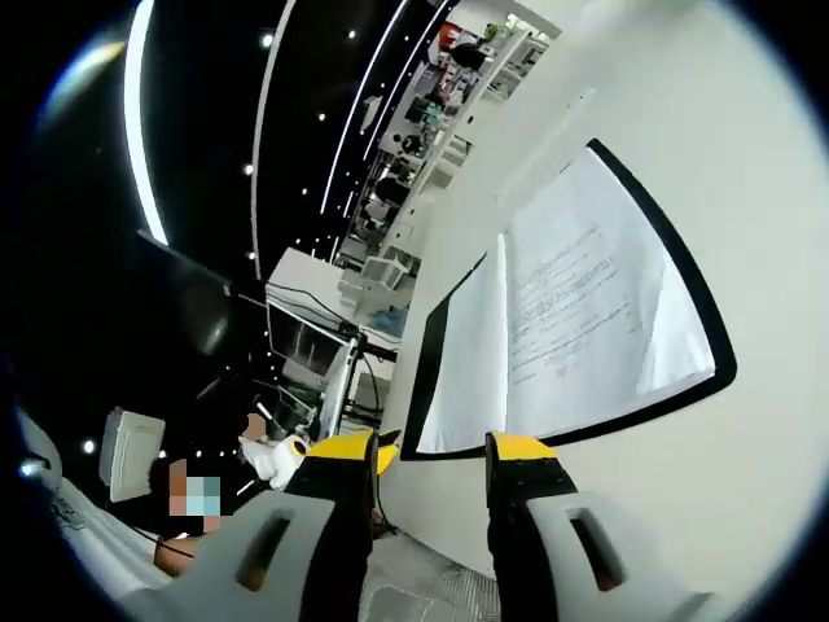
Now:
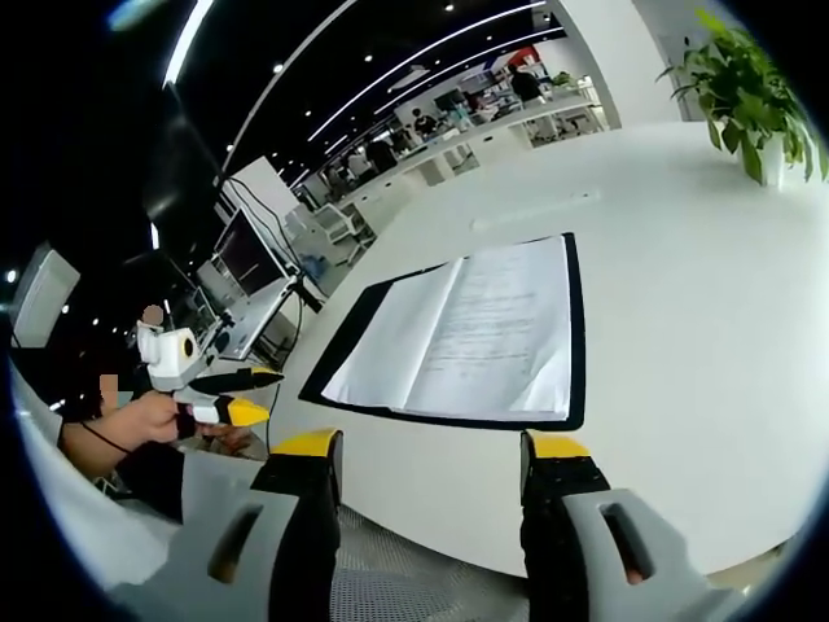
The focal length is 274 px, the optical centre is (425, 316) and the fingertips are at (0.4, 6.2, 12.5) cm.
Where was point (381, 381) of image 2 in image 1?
[472, 415]
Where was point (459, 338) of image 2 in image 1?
[538, 327]
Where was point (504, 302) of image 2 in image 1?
[569, 255]
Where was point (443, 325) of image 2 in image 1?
[515, 319]
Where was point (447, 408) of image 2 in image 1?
[557, 423]
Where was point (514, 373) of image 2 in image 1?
[623, 340]
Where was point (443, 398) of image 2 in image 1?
[548, 411]
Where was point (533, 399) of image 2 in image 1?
[663, 365]
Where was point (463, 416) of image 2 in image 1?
[580, 426]
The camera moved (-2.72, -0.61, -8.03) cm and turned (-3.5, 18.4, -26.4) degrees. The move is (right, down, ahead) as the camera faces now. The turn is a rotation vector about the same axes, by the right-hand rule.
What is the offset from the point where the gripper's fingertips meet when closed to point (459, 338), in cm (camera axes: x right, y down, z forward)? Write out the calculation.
Same point in image 1: (538, 327)
Lens distortion: too large to triangulate
Estimated depth ≈ 34.2 cm
Right of the camera = (x − centre x) × depth ÷ focal length = (459 − 425) × 34.2 ÷ 274 = 4.2 cm
Down from the camera = (y − centre y) × depth ÷ focal length = (338 − 316) × 34.2 ÷ 274 = 2.7 cm
From the fingertips = (right, down, depth) − fingertips = (4.2, 2.7, 34.2) − (0.4, 6.2, 12.5) = (3.8, -3.5, 21.7) cm
Between the fingers? no
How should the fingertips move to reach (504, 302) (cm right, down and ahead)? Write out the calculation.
Same point in image 1: (569, 255)
Lens distortion: too large to triangulate
Estimated depth ≈ 34.6 cm
Right of the camera ≈ 10.2 cm
Down from the camera ≈ -1.8 cm
From the fingertips = (right, down, depth) − fingertips = (10.2, -1.8, 34.6) − (0.4, 6.2, 12.5) = (9.8, -8.0, 22.1) cm
Between the fingers? no
